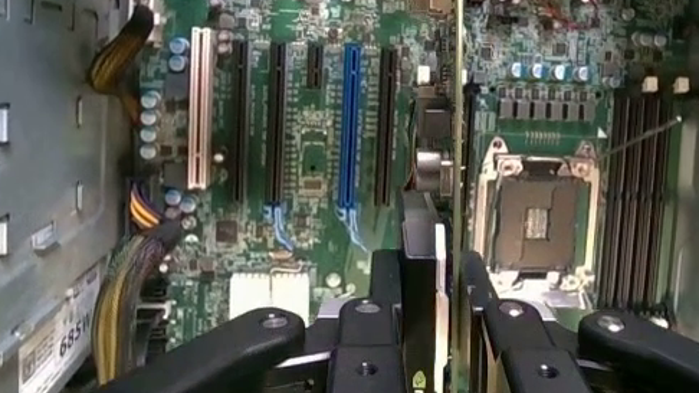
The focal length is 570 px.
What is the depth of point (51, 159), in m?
0.225
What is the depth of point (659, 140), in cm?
34.6
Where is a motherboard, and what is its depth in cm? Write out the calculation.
Location: (295, 85)
Opposite edges: (137, 153), (607, 144)
Span in pixels = √((607 − 137)² + (153 − 144)²) = 470 px
True span ≈ 27.1 cm
Distance = focal length × true span ÷ span in pixels = 570 × 27.1 ÷ 470 = 32.9 cm
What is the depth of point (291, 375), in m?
0.097
